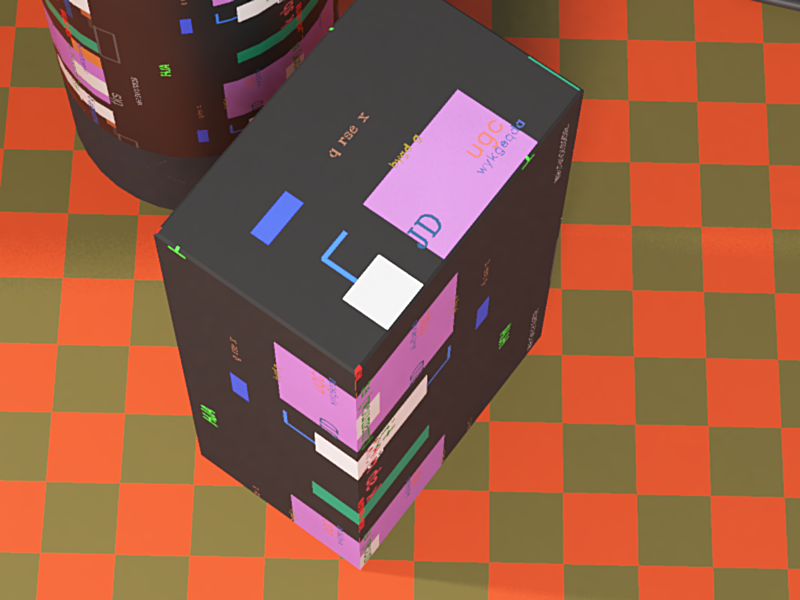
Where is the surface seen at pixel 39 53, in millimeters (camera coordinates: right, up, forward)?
(-118, 81, 762)

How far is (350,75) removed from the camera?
0.57 metres

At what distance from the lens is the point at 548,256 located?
659 millimetres

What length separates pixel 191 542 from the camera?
698 mm

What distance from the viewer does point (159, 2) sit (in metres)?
0.62

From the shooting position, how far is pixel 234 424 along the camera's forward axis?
652 mm

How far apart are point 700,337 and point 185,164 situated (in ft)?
0.55

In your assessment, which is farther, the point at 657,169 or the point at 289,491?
the point at 657,169

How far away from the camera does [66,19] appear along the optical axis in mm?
652

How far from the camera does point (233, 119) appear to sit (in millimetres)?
685

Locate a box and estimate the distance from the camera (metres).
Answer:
(370, 263), 0.554 metres

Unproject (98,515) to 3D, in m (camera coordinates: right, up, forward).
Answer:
(-0.091, -0.065, 0.701)

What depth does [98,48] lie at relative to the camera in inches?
25.71

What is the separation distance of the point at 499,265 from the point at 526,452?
11.6cm

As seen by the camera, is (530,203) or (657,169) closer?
(530,203)

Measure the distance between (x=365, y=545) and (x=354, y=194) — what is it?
153 mm

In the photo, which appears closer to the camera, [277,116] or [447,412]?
[277,116]

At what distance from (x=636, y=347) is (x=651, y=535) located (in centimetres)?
6.1
